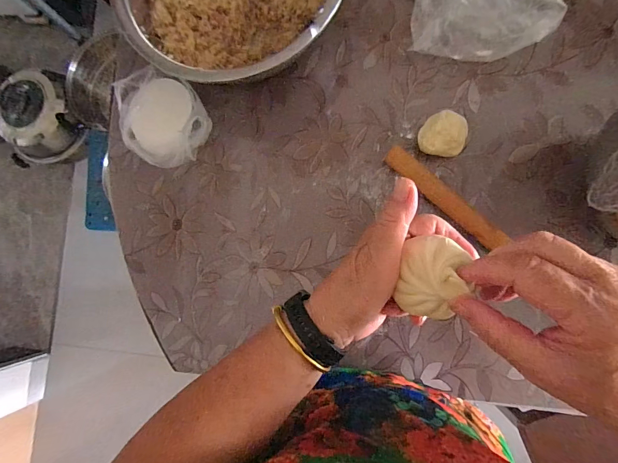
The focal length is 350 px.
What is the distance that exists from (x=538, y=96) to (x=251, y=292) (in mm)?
505

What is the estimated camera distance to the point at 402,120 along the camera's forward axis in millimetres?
513

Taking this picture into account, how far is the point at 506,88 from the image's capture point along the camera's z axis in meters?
0.503

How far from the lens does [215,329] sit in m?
0.517

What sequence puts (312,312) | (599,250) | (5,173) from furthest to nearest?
(5,173), (599,250), (312,312)

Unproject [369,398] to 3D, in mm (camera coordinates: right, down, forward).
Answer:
(57, 156, 325)

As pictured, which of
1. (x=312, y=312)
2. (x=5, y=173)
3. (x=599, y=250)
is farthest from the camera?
(x=5, y=173)

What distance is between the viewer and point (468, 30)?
49.2cm

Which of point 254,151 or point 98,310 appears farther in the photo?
point 98,310

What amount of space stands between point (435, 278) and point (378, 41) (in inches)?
17.19

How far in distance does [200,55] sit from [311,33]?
0.561 ft

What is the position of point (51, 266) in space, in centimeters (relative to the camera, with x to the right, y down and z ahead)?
(-105.8, 14.6, 142.9)

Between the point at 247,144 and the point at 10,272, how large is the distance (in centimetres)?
149.8

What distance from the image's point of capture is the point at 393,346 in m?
0.489

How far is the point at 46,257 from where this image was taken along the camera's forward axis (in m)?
1.436

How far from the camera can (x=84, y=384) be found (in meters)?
1.502

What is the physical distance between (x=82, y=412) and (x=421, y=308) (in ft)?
5.890

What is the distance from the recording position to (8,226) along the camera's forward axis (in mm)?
1471

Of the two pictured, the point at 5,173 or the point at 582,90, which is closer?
the point at 582,90

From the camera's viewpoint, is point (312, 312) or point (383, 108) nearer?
point (312, 312)

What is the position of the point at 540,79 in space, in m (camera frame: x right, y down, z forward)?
(0.333, -0.219, 0.501)

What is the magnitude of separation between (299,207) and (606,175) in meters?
0.360

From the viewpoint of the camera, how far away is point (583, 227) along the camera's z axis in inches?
18.77
